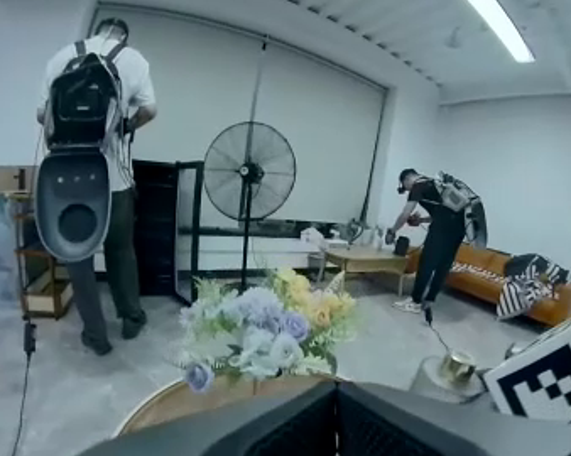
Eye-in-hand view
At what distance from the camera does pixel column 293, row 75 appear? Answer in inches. 105.5 in
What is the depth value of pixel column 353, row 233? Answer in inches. 121.9 in
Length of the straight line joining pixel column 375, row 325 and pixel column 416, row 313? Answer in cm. 57.0 cm
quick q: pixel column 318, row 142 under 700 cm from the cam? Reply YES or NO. YES
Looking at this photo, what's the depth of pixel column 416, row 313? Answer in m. 2.056 m
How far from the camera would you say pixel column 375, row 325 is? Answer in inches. 70.5 in
